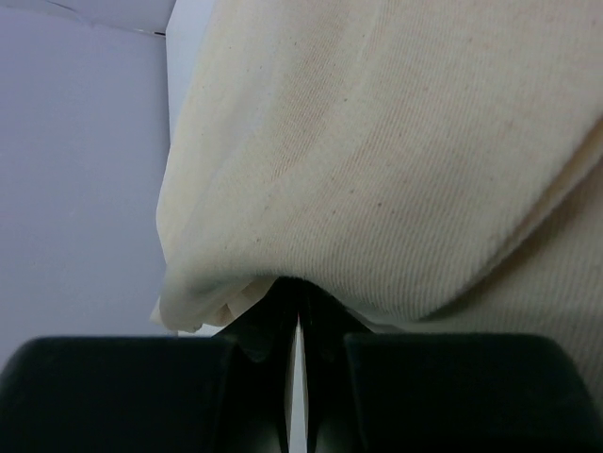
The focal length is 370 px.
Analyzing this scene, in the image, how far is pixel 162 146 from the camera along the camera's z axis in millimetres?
715

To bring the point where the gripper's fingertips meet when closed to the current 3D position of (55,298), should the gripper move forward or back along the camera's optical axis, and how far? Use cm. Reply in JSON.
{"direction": "forward", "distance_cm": 47.5}

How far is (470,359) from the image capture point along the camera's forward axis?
3.2 centimetres

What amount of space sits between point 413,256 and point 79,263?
0.689m

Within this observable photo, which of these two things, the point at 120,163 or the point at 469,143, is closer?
the point at 469,143

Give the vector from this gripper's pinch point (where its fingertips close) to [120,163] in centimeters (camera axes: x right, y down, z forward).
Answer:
(-32.8, -13.2, 53.0)

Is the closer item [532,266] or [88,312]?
[532,266]

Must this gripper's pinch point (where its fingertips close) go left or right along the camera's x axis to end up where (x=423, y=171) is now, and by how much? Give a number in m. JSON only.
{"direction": "right", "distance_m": 0.035}

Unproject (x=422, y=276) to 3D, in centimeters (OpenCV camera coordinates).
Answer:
(3.2, 1.3, 9.5)

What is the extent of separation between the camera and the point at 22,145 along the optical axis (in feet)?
1.988

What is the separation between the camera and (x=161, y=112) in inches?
28.14

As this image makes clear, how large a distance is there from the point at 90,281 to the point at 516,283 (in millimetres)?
708

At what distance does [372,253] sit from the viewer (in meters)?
0.099

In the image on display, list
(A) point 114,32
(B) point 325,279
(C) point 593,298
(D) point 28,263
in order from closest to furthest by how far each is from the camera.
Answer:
(C) point 593,298
(B) point 325,279
(D) point 28,263
(A) point 114,32

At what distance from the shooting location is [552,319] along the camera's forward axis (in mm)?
84

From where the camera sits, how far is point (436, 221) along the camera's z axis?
94 mm

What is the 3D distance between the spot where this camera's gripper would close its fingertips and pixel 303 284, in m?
0.033

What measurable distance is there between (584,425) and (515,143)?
73mm

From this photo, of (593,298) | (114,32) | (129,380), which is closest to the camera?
(129,380)

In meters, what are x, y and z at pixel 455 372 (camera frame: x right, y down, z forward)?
(0.013, 0.013, 0.031)

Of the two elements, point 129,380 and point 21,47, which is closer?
point 129,380

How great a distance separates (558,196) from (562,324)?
0.093ft

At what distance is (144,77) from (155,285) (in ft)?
1.297

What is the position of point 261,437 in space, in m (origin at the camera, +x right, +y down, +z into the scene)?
(-0.006, 0.035, 0.060)

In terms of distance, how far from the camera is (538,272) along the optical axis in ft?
0.280

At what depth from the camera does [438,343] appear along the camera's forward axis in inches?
1.33
